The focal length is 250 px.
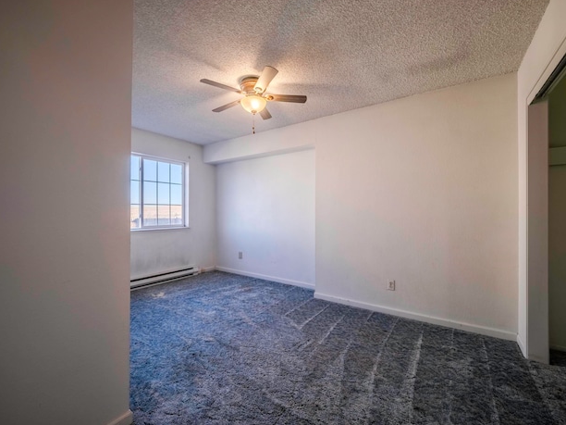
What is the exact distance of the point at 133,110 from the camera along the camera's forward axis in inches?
131

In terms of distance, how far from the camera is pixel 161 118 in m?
3.59

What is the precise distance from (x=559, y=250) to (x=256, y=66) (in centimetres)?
317

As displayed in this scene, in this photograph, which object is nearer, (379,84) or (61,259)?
(61,259)

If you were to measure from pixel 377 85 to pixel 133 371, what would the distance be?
11.4 ft

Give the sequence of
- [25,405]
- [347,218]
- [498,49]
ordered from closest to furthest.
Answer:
[25,405] < [498,49] < [347,218]

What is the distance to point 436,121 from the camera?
2694mm

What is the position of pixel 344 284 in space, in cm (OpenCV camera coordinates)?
(84, 98, 333)

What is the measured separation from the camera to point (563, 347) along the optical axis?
213 centimetres

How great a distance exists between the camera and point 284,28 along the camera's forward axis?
5.86 feet

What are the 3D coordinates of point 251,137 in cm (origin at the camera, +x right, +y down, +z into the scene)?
(-56, -134, 439)

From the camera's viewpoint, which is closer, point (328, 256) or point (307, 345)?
point (307, 345)

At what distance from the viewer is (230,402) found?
1.61 metres

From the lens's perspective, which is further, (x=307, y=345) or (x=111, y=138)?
(x=307, y=345)

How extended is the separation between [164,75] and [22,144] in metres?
1.74

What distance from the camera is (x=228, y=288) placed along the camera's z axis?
13.2 ft

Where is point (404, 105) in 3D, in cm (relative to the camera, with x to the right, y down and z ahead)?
(144, -127, 288)

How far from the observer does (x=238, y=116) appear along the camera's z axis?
351 cm

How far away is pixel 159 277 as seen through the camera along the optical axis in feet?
14.2

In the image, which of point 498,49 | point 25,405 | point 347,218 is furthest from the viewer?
point 347,218

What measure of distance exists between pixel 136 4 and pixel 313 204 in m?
3.05

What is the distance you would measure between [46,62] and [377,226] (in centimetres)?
310

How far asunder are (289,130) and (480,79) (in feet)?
7.80
